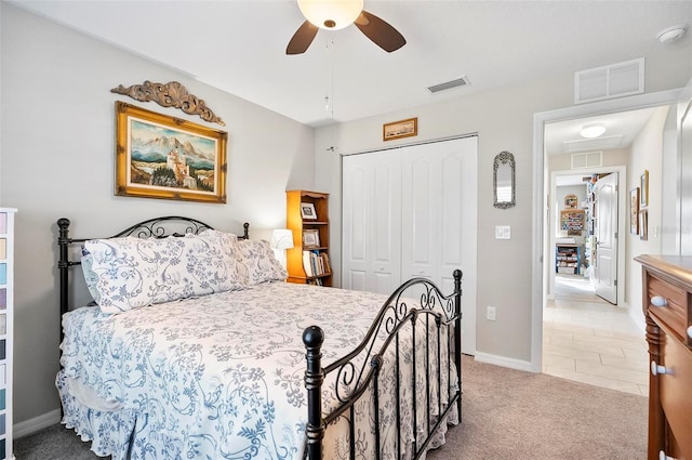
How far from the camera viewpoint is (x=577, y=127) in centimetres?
415

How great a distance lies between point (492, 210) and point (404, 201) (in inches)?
37.0

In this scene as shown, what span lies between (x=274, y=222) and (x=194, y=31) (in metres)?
1.98

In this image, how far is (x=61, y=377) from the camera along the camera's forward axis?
2.03m

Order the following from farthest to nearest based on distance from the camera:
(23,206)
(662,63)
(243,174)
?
1. (243,174)
2. (662,63)
3. (23,206)

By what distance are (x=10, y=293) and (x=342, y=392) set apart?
1785 mm

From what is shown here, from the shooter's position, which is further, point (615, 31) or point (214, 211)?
point (214, 211)

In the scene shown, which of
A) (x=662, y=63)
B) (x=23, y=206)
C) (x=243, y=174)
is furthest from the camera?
(x=243, y=174)

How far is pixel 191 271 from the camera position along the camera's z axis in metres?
2.27

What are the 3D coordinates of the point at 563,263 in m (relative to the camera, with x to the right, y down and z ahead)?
(6.05, 0.93, 9.08)

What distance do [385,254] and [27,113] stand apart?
3218 mm

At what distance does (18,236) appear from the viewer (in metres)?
1.98

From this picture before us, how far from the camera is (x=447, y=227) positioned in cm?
342

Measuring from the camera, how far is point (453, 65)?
2664mm

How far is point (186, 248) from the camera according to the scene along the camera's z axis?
2.31m

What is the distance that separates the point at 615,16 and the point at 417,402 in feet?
8.49

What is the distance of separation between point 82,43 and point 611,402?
4.52m

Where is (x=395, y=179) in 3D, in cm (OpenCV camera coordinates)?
(57, -59, 377)

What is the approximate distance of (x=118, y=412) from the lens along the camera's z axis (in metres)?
1.64

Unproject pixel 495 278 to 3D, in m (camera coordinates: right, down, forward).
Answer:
(1.42, 0.46, 3.11)

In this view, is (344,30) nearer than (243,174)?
Yes

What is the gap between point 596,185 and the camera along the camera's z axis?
6.98 metres

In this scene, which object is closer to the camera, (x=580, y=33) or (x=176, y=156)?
(x=580, y=33)
